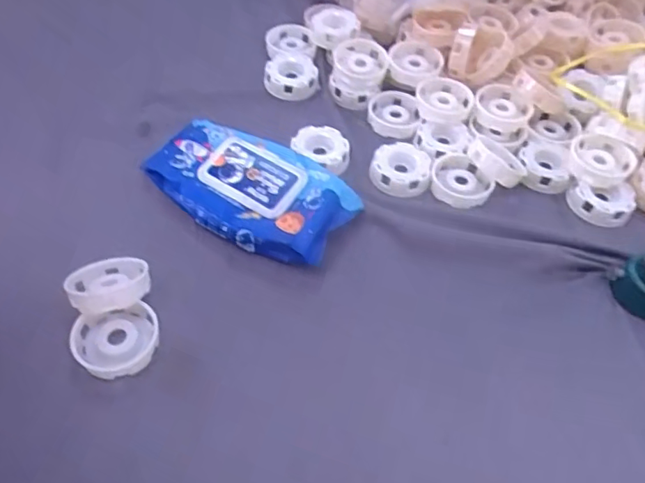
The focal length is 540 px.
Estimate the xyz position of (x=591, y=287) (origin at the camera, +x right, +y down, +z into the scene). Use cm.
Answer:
(24.8, 4.3, 49.6)

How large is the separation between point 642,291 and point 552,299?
7.5 cm

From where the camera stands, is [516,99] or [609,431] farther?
[516,99]

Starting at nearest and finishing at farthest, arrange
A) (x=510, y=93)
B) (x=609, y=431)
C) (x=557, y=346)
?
(x=609, y=431), (x=557, y=346), (x=510, y=93)

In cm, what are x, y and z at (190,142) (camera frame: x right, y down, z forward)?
(-13.2, -9.9, 53.9)

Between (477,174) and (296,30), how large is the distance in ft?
0.99

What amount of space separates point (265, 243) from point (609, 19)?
1.780 feet

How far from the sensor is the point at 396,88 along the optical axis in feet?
2.08

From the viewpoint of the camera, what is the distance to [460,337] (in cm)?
46.2

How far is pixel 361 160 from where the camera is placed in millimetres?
589

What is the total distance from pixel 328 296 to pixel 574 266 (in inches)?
9.16

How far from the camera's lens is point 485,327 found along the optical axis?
18.30 inches

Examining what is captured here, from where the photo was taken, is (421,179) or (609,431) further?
(421,179)

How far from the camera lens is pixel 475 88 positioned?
0.62 m

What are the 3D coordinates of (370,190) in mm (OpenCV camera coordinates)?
(49, -53, 559)

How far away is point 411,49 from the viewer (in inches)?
25.60

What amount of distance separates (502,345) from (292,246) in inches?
7.82

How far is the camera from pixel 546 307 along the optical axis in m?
0.48

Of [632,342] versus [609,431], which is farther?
[632,342]

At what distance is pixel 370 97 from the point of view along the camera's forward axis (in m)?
0.62

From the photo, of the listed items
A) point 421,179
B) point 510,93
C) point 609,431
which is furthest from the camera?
point 510,93

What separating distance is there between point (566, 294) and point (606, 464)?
0.15 m

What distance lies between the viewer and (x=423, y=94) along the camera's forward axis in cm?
62.4
